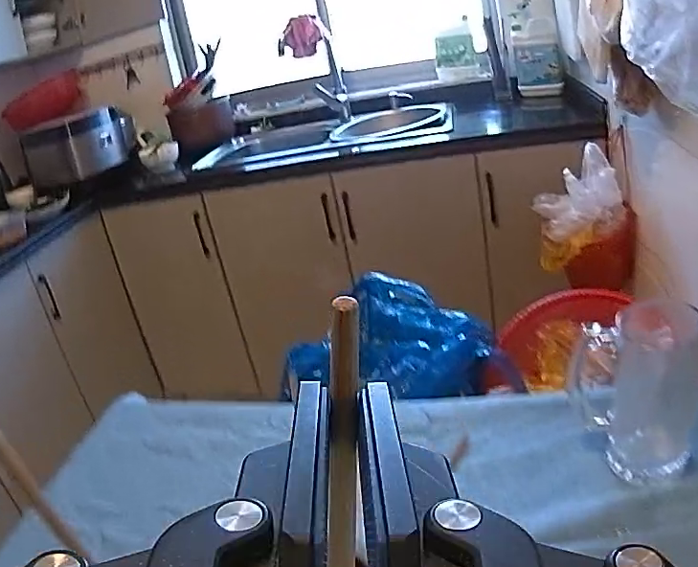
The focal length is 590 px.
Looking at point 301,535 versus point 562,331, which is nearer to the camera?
point 301,535

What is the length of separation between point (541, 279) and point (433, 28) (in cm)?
93.9

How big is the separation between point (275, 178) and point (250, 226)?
0.523 ft

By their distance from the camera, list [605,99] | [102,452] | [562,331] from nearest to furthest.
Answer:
[102,452] < [562,331] < [605,99]

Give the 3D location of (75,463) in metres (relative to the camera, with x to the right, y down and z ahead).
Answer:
(-0.324, 0.219, 0.625)

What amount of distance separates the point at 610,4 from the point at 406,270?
3.044ft

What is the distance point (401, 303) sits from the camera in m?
1.012

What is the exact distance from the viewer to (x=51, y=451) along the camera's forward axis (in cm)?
135.0

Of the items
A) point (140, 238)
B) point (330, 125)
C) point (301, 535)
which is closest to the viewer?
point (301, 535)

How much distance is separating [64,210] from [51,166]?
0.549 feet

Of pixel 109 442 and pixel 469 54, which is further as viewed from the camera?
pixel 469 54

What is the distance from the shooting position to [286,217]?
1.551 m

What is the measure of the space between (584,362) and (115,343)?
4.953ft

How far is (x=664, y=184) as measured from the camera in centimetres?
93.1

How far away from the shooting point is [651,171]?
0.998 meters

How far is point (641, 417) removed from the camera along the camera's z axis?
446 millimetres

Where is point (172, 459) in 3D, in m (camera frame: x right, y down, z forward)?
(-0.195, 0.198, 0.616)

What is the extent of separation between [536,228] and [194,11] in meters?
1.444

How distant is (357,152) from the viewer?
1.444 metres

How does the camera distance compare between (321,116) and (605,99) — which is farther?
(321,116)

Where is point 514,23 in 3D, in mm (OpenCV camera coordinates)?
(505, -775, 1598)

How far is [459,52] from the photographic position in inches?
71.16

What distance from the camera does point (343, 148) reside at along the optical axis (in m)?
1.500
